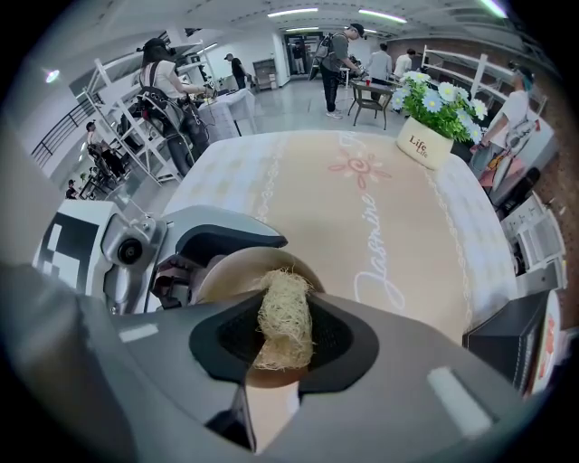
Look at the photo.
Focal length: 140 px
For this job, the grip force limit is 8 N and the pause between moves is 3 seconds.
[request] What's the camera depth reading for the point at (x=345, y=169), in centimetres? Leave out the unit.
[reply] 22.6
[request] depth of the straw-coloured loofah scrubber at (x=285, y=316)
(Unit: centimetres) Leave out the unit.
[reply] 8.7
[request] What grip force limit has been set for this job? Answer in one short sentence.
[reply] The grip force limit is 8 N.
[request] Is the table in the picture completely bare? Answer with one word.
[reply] No
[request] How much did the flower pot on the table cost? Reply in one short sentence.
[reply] I can't tell the flower pot's price from a photo.
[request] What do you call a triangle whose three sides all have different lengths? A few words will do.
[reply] A scalene triangle
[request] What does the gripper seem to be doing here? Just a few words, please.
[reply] Holding a fibrous bundle over a bowl
